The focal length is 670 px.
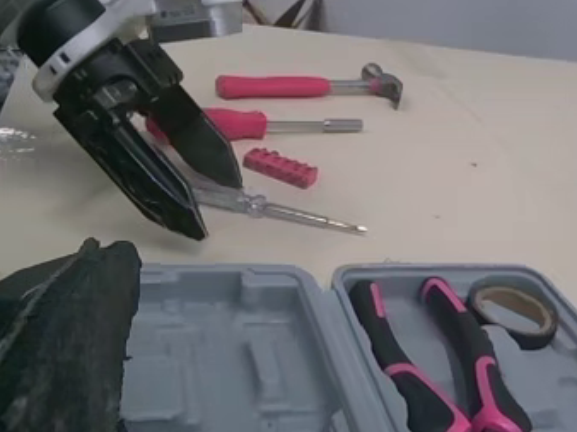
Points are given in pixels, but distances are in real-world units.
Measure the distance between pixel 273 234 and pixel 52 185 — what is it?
5.07 inches

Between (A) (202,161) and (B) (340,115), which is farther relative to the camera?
(B) (340,115)

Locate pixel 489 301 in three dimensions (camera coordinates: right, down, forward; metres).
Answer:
(0.103, 0.044, 0.345)

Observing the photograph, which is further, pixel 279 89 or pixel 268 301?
pixel 279 89

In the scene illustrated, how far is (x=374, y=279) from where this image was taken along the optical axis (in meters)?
0.333

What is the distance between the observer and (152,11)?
0.330 meters

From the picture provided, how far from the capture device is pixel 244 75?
0.598 metres

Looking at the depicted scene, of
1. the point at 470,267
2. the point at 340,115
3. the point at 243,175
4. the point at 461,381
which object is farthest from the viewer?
the point at 340,115

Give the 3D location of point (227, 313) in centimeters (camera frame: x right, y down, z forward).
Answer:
(-2.6, 4.3, 30.2)

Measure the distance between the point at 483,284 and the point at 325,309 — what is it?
96mm

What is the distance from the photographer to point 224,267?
313mm

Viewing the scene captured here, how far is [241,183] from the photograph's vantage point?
41.2cm

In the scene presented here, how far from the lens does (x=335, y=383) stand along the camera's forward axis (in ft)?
0.879

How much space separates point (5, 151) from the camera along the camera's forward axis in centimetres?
41.6

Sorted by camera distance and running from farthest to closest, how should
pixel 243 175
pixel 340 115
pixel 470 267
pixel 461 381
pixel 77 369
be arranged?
pixel 340 115
pixel 243 175
pixel 470 267
pixel 461 381
pixel 77 369

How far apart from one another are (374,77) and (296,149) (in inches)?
7.00

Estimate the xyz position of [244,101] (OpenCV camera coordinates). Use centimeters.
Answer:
(-3.5, -9.3, 54.8)

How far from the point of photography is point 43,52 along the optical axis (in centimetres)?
34.5

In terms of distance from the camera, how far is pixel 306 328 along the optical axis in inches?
11.71

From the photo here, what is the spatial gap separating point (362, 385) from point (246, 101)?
32.8 cm

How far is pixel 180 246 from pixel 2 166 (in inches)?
4.97

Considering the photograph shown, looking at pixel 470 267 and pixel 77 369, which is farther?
pixel 470 267

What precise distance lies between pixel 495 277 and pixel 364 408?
13.1 cm
